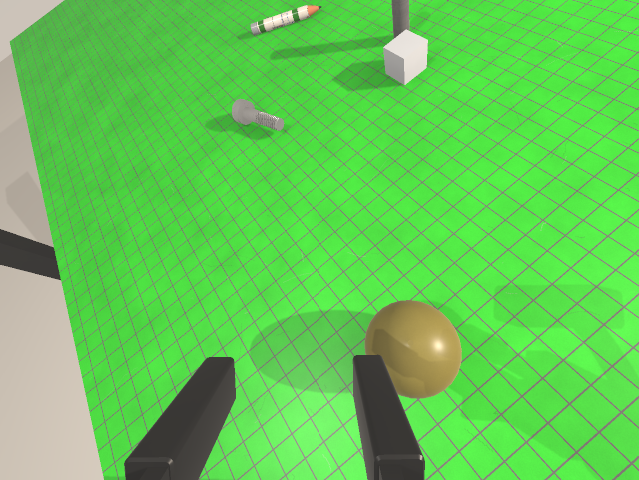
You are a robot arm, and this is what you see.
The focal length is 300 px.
How far into the scene is the ball seen at [415, 347], counting from the camera?
About 18.5 cm

From where the camera stands, is the cylinder seen at [400, 16] or the surface at [63, 206] closer?
The cylinder seen at [400, 16]

Is the distance from the camera to the block seen at [405, 56] greater than the distance to the marker seen at [284, 19]?
No

Range to the bolt seen at [247, 114]?
About 38.8 cm

Okay, the surface at [498, 251] versus the surface at [411, 143]: which one's closer to the camera?
The surface at [498, 251]

Farther one, the surface at [105, 380] or the surface at [72, 431]?
The surface at [72, 431]

